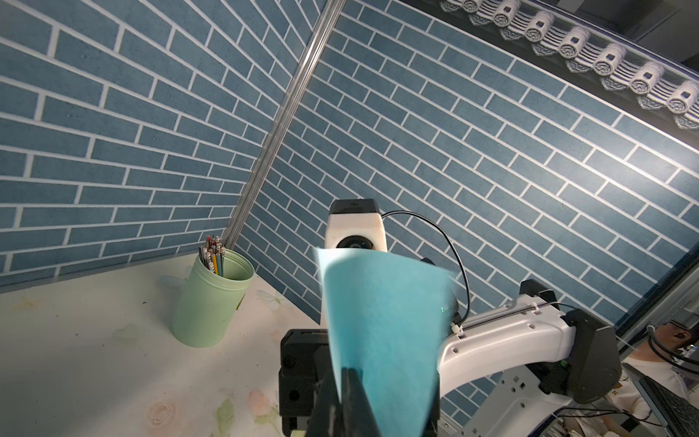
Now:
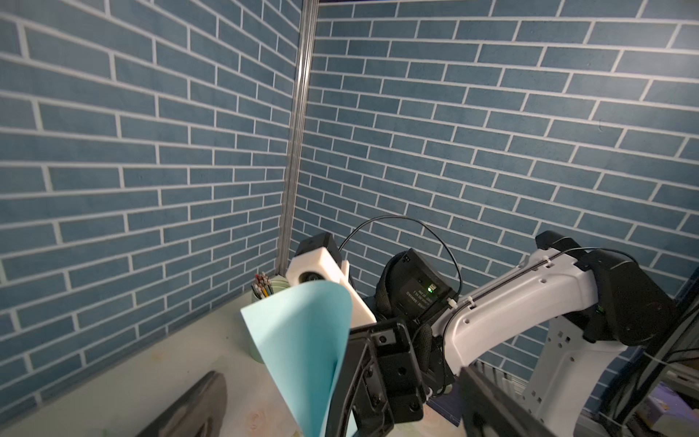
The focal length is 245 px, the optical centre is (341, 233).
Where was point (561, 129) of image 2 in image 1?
[534, 194]
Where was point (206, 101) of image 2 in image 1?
[206, 11]
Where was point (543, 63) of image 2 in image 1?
[536, 133]
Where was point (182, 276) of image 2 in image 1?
[102, 210]
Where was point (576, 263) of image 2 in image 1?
[562, 317]
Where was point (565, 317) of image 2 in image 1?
[528, 365]
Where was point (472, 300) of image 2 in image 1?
[462, 330]
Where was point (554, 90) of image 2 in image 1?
[538, 159]
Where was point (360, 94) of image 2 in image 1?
[370, 90]
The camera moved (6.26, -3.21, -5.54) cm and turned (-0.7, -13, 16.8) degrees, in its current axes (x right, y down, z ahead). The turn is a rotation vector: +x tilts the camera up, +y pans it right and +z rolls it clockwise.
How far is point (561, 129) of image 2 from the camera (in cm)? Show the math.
Same point in image 1: (534, 194)
Lens distortion: small
Corrected for the turn = (534, 194) rotated by (0.7, 13, -16.8) degrees = (619, 104)
Parallax in x = 619 - 561 = 58 px
Pixels from centre = 619 - 341 = 278 px
Depth = (focal length * move right - pixels from centre * move ahead) / parallax = (245 * 6.26 - 278 * (-5.54)) / 58 = (1533.7 - (-1540.12)) / 58 = 3073.82 / 58 = 53.0 cm
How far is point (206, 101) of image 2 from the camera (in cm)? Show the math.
Same point in image 1: (206, 11)
Lens distortion: small, but non-square pixels can throw off triangulation
Depth ~ 53.9 cm
